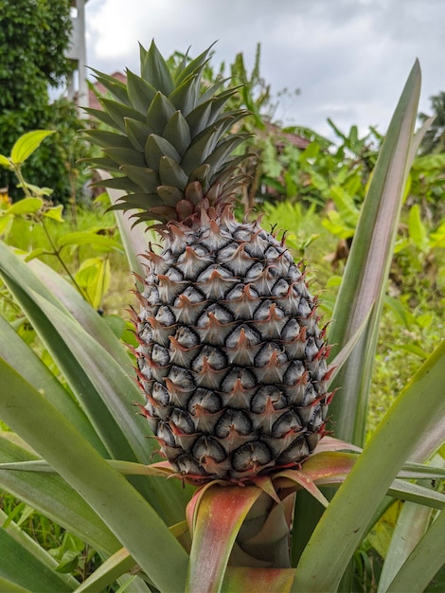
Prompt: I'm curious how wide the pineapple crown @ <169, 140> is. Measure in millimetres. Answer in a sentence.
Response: Measured across, the pineapple crown @ <169, 140> comes to 110 millimetres.

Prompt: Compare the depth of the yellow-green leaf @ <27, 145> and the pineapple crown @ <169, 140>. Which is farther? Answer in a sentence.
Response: When the yellow-green leaf @ <27, 145> and the pineapple crown @ <169, 140> are compared by camera distance, the farther is the yellow-green leaf.

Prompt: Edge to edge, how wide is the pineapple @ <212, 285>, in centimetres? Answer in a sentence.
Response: The span of the pineapple @ <212, 285> from edge to edge is 10.6 centimetres.

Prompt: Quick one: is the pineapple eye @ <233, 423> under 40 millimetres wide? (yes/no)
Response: yes

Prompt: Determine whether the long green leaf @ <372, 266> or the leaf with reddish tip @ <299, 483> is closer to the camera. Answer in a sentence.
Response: Of the long green leaf @ <372, 266> and the leaf with reddish tip @ <299, 483>, nearest the camera position is the leaf with reddish tip.

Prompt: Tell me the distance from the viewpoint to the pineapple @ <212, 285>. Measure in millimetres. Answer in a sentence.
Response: The pineapple @ <212, 285> lies at roughly 478 millimetres from the camera.

